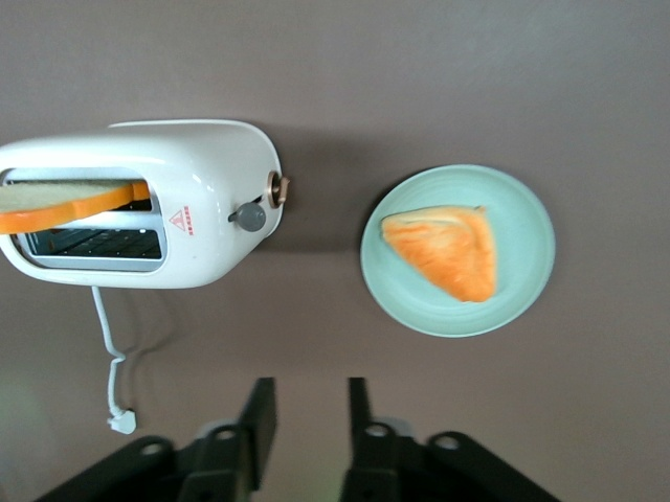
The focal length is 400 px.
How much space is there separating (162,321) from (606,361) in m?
0.57

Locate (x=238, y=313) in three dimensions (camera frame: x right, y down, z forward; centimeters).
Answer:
(-13.4, 8.2, 53.7)

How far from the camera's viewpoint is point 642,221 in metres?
0.42

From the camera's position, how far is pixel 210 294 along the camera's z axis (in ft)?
1.75

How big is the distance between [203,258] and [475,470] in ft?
0.92

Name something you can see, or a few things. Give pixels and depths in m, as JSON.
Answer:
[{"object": "toaster button", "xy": [251, 217], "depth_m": 0.324}, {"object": "cream-white toaster", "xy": [208, 157], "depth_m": 0.320}, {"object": "green plate", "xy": [525, 208], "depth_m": 0.421}]

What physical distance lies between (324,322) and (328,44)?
323 millimetres

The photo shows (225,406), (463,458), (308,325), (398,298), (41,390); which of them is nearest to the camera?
(463,458)

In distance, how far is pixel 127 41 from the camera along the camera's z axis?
1.417ft

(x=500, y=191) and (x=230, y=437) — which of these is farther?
(x=500, y=191)

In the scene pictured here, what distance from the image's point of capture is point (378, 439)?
103mm

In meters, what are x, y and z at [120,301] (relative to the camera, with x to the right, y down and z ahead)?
(-0.305, 0.070, 0.561)

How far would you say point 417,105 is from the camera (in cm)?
41.1

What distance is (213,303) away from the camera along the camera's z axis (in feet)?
1.76

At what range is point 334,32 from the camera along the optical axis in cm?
39.8

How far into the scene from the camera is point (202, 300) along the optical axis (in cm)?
53.8

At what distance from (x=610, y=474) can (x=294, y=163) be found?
0.58 metres

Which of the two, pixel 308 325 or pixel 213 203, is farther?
pixel 308 325
